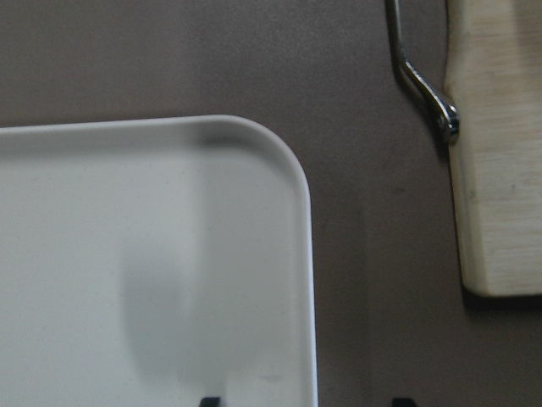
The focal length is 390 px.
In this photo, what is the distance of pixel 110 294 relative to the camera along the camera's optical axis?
16.4 centimetres

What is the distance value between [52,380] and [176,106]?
0.416 feet

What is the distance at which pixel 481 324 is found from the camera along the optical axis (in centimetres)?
15.1

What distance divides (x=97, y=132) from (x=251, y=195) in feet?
0.235

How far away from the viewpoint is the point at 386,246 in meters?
0.155

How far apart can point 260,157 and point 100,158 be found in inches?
2.68

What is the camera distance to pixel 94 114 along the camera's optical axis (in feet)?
0.549

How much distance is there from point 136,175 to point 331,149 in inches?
3.21

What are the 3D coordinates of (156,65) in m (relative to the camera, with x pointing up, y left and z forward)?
(0.058, 0.049, 0.166)

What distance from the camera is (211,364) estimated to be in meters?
0.159

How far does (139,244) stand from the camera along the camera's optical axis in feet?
0.536

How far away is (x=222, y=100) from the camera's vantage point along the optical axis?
6.41 inches

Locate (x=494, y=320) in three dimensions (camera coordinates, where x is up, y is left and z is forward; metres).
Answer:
(-0.046, -0.086, 0.151)

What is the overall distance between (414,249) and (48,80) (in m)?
0.170

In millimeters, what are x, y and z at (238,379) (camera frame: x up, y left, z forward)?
(-71, 14, 158)

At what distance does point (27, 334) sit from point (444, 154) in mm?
188

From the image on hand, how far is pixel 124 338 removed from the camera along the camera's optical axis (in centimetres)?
16.3

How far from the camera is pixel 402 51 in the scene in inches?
6.14
